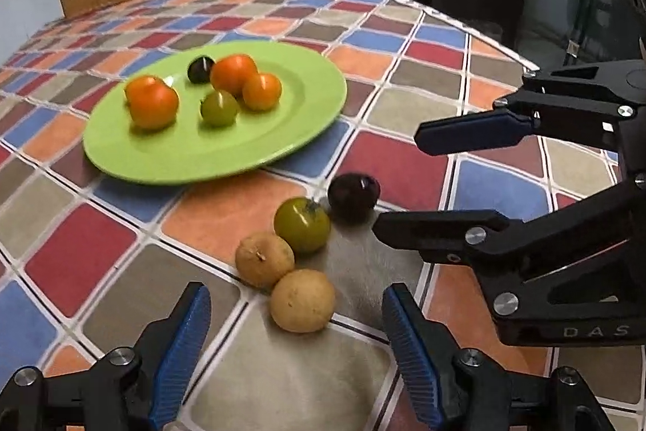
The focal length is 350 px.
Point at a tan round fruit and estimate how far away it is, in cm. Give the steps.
Location: (303, 300)
Edges: (270, 291), (334, 310)
Span in the image = √((334 - 270)² + (310 - 291)²) = 67 px
Real span ≈ 2.8 cm
Distance from the camera = focal length × real span / span in the image = 350 × 2.8 / 67 = 14.6 cm
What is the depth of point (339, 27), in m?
0.425
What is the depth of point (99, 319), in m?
0.154
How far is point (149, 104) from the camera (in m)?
0.242
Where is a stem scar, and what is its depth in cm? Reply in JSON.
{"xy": [311, 204], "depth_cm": 17.3}
